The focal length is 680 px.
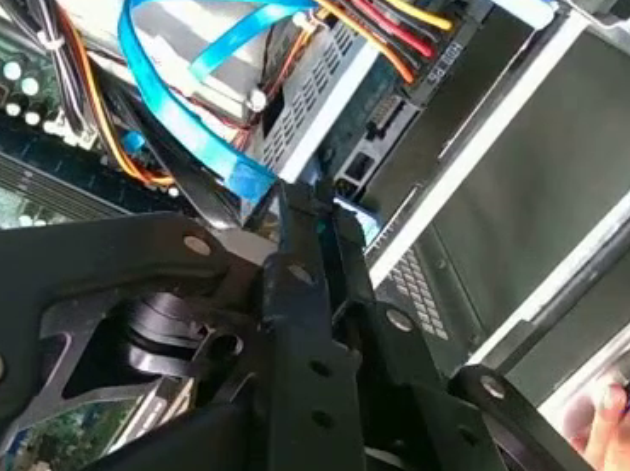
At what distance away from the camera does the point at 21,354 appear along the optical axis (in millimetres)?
71

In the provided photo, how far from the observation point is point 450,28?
0.17 meters

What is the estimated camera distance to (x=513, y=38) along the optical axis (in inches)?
6.99

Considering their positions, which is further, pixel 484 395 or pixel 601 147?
pixel 601 147

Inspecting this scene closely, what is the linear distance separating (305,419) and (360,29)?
116 millimetres

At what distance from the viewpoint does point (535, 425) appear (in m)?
0.11

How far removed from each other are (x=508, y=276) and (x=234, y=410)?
0.19m

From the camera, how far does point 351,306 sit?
0.13 meters

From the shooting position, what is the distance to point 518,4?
6.44 inches

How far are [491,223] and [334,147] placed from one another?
10.8 centimetres

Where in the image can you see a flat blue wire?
(128, 34)

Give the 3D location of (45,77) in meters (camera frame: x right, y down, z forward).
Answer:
(-0.123, -0.072, 0.303)

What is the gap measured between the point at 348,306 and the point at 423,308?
13.9cm

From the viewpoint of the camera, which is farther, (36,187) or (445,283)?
(36,187)

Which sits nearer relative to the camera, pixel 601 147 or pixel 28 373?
pixel 28 373

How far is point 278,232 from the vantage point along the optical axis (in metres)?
0.14

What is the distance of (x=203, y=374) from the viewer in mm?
107

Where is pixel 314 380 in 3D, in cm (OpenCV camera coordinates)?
(0.0, 1.9, 8.7)
